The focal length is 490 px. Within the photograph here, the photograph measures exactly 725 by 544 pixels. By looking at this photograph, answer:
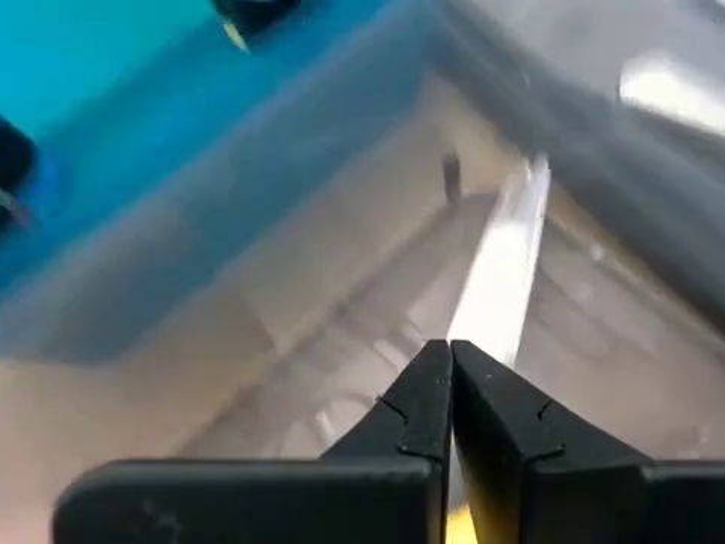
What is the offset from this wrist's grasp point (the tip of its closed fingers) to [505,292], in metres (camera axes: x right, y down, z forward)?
(0.026, -0.013, 0.044)

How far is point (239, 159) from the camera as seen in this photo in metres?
0.19

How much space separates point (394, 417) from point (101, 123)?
19.9 cm

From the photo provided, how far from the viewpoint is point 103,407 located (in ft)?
0.54

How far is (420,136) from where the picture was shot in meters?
0.18

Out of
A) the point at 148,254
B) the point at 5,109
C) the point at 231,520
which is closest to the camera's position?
the point at 231,520

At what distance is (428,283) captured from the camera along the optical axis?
159 mm

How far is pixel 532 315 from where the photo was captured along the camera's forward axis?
148 mm

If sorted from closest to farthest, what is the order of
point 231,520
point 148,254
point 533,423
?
point 231,520 → point 533,423 → point 148,254

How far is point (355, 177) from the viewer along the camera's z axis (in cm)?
17.6

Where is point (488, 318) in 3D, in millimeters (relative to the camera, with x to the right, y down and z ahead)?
(39, 14, 149)

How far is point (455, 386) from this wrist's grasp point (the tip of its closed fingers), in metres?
0.02

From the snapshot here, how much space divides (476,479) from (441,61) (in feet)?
0.54

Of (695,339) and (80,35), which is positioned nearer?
(695,339)

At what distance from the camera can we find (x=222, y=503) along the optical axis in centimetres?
3.6

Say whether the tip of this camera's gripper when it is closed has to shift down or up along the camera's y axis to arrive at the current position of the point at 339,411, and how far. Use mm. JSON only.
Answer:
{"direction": "down", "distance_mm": 23}

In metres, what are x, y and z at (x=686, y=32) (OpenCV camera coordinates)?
(0.124, -0.092, 0.177)

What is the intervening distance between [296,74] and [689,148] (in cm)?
15.0

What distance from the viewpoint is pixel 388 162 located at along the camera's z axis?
0.580 feet

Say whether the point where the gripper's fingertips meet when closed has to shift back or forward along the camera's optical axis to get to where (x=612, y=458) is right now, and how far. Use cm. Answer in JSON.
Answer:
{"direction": "back", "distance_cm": 5.3}

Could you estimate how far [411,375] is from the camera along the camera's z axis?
85 mm

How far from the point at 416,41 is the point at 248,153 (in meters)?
0.08

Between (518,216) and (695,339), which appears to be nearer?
(695,339)

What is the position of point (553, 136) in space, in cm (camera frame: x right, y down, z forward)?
(6.8, -4.8, 17.0)

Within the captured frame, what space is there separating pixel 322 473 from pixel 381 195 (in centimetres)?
14.5

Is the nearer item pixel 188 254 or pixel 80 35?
pixel 188 254

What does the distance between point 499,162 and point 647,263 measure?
60mm
